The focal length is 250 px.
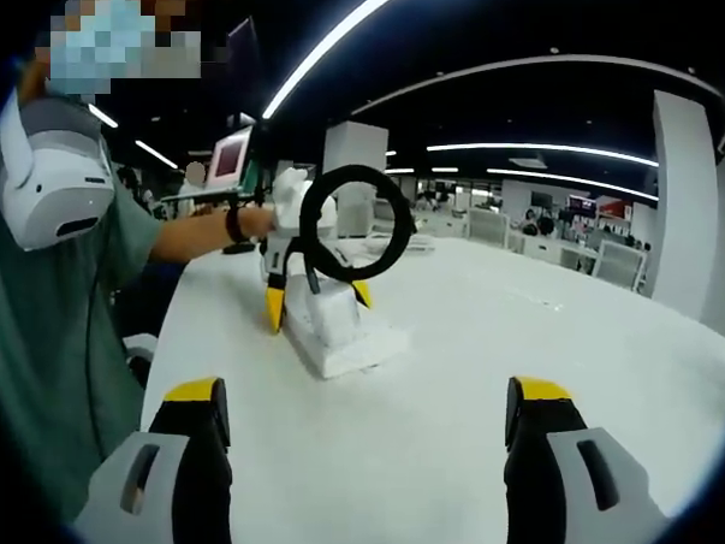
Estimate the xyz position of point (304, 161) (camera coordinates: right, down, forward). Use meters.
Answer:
(-1.361, -2.575, 5.481)

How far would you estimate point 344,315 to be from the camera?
20.6 centimetres

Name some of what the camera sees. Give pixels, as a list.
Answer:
- person [58, 285]
- strip [352, 342]

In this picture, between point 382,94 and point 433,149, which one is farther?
point 433,149

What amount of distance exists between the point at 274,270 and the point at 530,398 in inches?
11.46

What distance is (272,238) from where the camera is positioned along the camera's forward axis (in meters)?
0.324

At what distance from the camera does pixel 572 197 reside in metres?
3.715

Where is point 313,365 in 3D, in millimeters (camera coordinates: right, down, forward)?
(-49, 91, 236)

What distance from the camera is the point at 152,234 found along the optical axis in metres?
0.343

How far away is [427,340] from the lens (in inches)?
11.61

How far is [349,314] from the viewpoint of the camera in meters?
0.208

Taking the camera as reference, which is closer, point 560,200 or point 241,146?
point 241,146

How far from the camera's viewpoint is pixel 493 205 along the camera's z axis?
468.5 cm

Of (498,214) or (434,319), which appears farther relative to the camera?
(498,214)

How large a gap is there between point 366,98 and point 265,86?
165.4 cm

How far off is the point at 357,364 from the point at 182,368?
0.179 metres

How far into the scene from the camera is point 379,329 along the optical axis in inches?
10.35

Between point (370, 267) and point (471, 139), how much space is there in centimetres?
526.9
